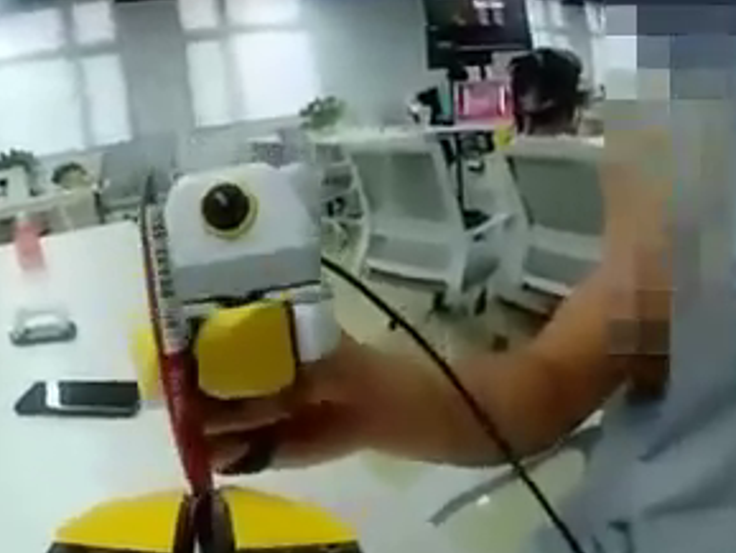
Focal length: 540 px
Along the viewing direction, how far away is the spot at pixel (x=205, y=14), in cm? 472.2 cm
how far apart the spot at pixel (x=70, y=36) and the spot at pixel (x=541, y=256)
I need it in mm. 4690 mm
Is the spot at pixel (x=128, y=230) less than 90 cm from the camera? no
